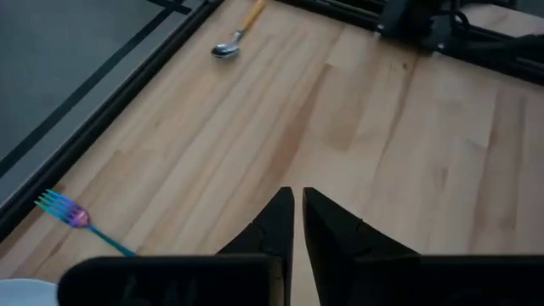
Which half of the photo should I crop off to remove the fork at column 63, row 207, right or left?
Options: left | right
left
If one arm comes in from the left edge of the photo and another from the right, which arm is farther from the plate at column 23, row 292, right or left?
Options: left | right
right
